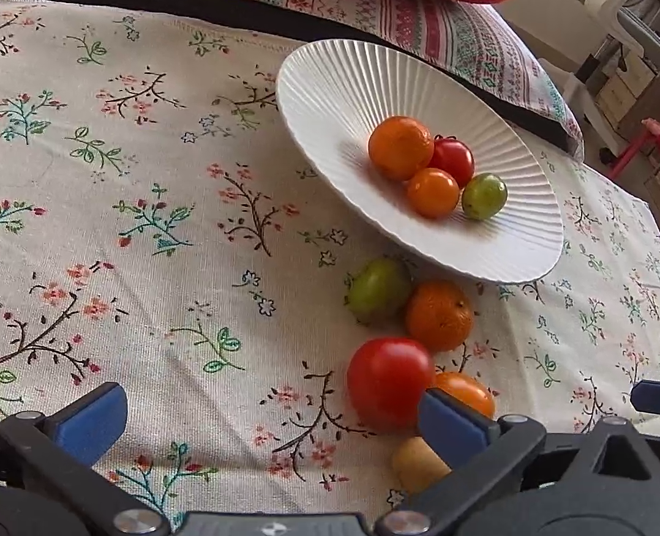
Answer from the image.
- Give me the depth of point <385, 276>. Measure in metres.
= 0.218
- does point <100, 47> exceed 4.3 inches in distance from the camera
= yes
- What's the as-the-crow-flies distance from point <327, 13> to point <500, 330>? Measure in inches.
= 11.1
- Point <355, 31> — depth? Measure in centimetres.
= 35.2
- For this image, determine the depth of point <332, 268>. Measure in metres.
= 0.237
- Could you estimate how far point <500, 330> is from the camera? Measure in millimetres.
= 263
